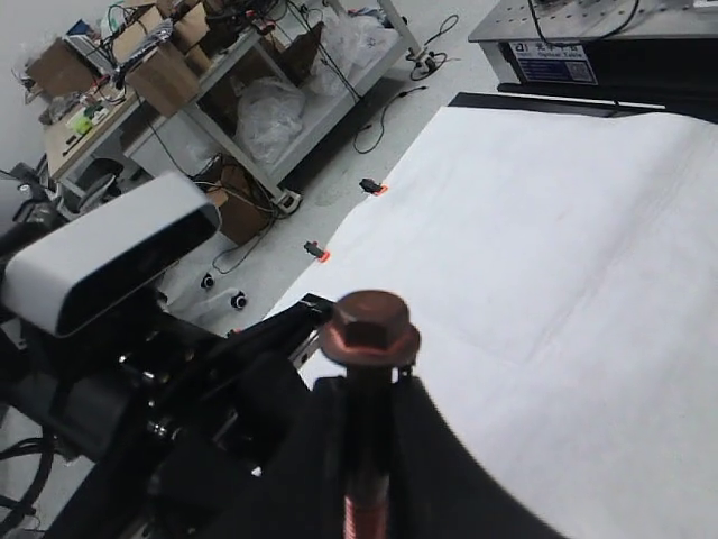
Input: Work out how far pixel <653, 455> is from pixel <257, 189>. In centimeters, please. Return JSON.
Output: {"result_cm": 255.8}
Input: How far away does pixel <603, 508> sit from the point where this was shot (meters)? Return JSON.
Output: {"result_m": 0.381}
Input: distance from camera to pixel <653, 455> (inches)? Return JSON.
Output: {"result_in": 15.1}
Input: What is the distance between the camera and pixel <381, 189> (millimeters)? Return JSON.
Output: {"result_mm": 805}
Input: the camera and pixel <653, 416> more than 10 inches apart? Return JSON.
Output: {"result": true}
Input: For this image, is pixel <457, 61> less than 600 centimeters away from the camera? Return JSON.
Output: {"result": true}
